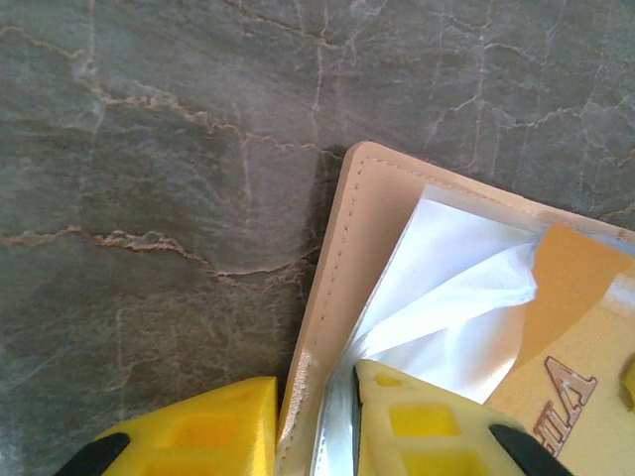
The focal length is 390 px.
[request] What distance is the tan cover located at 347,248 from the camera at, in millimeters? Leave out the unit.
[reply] 93
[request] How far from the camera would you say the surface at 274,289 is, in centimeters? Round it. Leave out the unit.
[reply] 9
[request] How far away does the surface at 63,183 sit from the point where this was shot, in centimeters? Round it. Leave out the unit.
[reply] 7
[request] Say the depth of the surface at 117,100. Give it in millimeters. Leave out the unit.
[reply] 71
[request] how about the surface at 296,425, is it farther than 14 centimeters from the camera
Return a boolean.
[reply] False
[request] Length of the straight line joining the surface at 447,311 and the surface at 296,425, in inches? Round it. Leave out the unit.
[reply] 2
